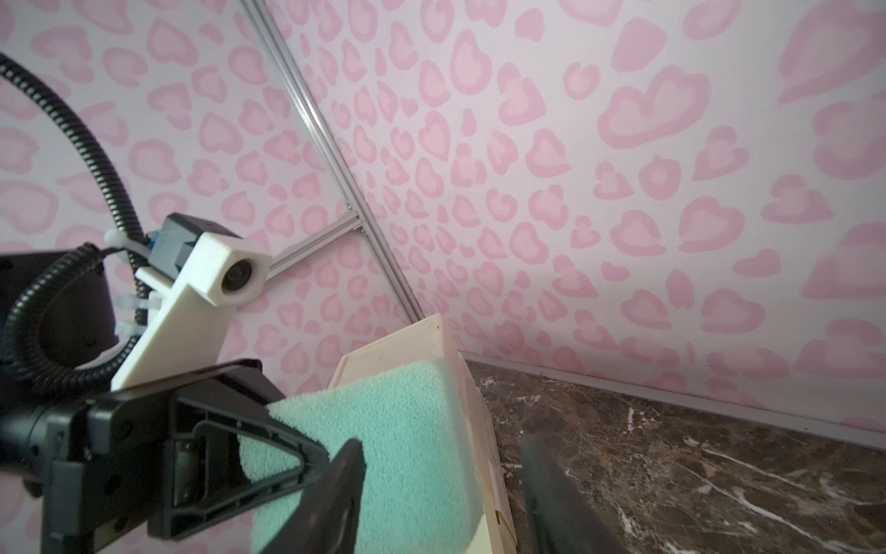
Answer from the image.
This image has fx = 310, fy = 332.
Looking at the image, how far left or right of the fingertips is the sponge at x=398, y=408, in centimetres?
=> Estimate: 2 centimetres to the left.
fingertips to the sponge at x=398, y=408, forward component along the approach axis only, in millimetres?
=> The sponge at x=398, y=408 is 37 millimetres ahead.
